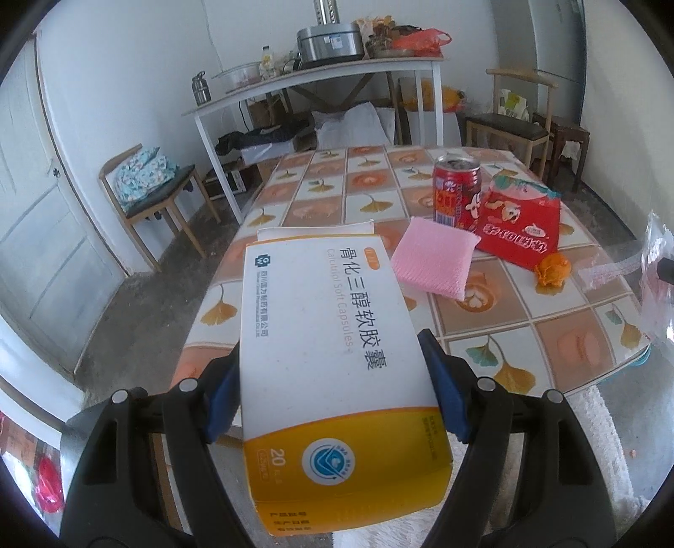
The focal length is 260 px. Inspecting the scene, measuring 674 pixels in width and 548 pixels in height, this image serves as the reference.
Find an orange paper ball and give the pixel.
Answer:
[553, 269]

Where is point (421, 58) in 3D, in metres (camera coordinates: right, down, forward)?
(0.303, -0.778, 0.694)

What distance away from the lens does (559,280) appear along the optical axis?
215mm

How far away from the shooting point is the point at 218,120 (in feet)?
5.323

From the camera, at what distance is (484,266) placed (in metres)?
0.270

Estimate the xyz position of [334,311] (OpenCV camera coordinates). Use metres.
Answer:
(-0.002, 0.018, 0.105)

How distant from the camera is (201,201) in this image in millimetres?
1793

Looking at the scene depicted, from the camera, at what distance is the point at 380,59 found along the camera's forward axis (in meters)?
0.718

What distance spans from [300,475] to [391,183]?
18.40 inches

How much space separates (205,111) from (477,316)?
4.360ft

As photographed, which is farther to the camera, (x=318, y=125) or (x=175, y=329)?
(x=318, y=125)

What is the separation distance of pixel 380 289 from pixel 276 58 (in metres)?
1.682

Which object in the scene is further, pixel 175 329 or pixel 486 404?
pixel 175 329

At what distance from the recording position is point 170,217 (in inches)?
56.23

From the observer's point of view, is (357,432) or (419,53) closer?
(357,432)

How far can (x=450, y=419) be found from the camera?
2.73 inches

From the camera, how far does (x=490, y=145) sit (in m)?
1.297

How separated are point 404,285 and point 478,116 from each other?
1.323 m
